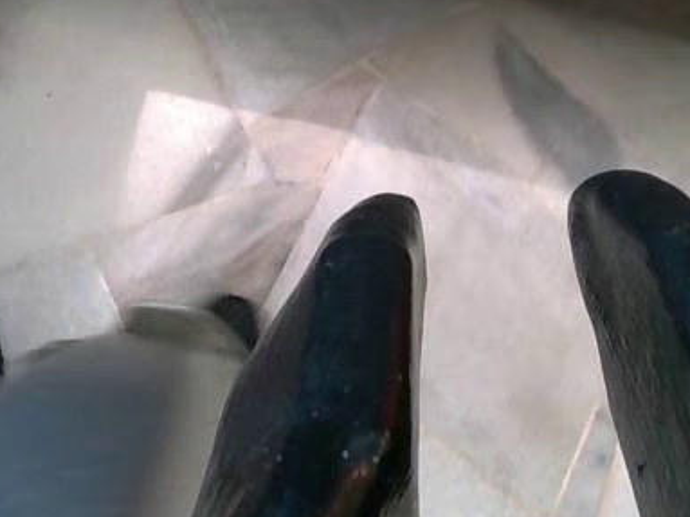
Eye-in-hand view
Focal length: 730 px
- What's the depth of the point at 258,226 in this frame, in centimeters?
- Looks like 66.5 cm.
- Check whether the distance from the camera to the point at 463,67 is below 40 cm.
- no
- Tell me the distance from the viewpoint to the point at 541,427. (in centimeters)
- 69.8 cm or so.
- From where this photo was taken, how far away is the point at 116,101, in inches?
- Maybe 25.3 in.
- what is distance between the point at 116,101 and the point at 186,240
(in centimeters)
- ~13.8 cm
